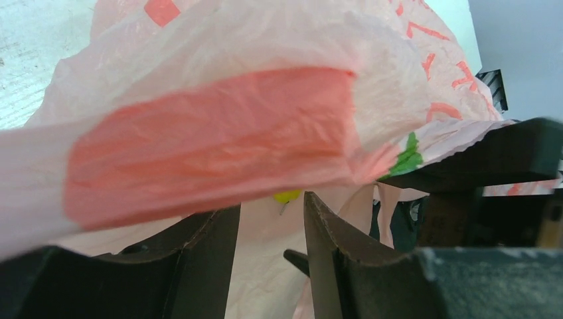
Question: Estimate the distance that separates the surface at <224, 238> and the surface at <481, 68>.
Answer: approx. 701 mm

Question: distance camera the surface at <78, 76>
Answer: approx. 190 mm

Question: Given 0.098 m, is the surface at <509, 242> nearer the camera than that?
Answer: no

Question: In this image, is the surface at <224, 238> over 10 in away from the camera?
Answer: no

